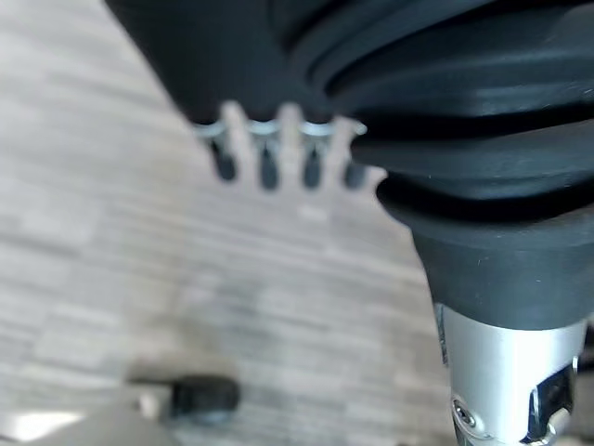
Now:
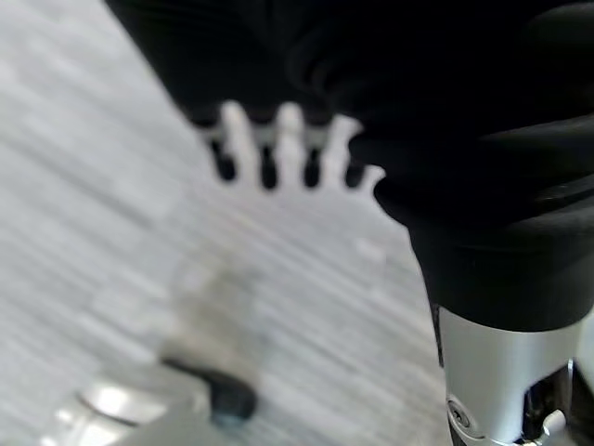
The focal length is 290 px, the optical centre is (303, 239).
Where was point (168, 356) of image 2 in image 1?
[136, 377]
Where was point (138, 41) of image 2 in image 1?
on the gripper
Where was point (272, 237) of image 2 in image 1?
[210, 229]
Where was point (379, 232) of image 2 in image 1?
[314, 196]
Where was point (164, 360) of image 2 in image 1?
[133, 382]
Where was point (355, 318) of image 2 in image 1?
[314, 282]
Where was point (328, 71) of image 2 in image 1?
on the gripper
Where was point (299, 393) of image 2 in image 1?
[279, 368]
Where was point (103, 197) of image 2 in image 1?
[14, 239]
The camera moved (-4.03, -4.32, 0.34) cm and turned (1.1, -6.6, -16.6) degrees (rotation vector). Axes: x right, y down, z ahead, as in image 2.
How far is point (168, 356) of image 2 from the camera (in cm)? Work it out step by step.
Same point in image 1: (136, 377)
Lens distortion: small
Corrected for the turn = (136, 377) rotated by (-1.1, 6.6, 16.6) degrees = (146, 329)
Parallax in y = 329 - 356 = -27 px
Pixels from centre = 329 - 239 = 90 px
Depth = (focal length * move down - pixels from centre * move ahead) / parallax = (290 * (-4.32) - 90 * 0.34) / (-27) = (-1252.8 - 30.6) / (-27) = -1283.4 / (-27) = 47.5 cm
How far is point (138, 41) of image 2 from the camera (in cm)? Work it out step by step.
Same point in image 1: it moves with the camera, so can't triangulate
Depth by eye ≈ 8.3 cm
